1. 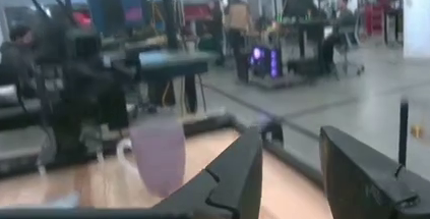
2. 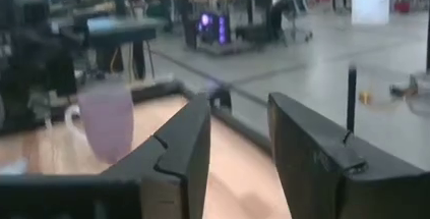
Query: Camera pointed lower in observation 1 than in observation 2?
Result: no
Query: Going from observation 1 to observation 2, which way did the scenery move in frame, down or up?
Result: up
